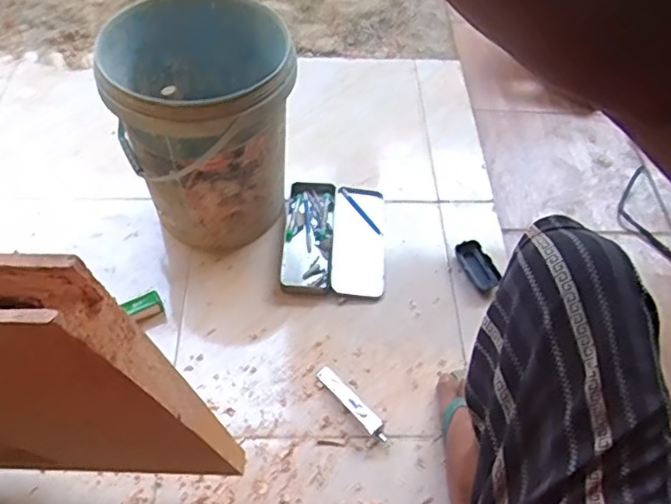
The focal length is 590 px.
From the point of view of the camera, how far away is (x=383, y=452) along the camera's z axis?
92.3 centimetres

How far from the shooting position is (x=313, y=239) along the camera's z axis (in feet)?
3.801

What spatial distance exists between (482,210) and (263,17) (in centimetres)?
57.0

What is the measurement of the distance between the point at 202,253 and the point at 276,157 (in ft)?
0.747

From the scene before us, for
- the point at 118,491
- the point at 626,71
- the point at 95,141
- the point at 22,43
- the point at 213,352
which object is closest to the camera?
the point at 626,71

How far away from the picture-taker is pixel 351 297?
42.59 inches

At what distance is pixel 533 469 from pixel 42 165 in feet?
3.698

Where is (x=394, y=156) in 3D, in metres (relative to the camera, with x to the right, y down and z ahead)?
(0.128, -0.206, 1.271)

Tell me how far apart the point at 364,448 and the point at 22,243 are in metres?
0.736

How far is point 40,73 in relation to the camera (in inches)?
56.41

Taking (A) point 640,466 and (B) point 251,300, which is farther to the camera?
(B) point 251,300

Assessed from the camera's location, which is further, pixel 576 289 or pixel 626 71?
pixel 576 289

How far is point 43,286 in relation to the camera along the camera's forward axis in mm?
303

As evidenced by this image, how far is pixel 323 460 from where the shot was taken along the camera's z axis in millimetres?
910

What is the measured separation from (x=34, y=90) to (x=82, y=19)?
327 mm

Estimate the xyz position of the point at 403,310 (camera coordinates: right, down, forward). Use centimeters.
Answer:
(12.3, 10.5, 106.5)

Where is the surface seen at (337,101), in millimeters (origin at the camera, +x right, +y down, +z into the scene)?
(5, -330, 1287)

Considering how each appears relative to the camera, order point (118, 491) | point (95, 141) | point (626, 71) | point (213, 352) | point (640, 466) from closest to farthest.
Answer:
1. point (626, 71)
2. point (640, 466)
3. point (118, 491)
4. point (213, 352)
5. point (95, 141)

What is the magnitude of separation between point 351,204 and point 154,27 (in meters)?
0.487

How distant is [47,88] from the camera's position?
1376 mm

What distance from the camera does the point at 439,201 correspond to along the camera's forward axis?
123.9 centimetres

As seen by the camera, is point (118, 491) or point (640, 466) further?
point (118, 491)

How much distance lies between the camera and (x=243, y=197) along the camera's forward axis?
3.431 feet
